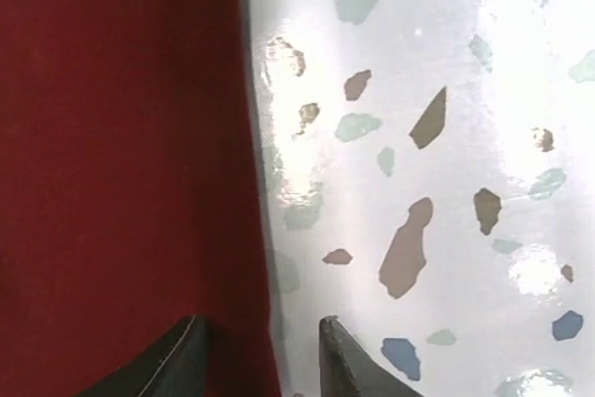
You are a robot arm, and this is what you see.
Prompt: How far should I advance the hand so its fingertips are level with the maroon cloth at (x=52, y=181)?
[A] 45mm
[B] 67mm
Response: [A] 45mm

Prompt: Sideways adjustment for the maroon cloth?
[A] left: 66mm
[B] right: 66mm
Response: [A] left: 66mm

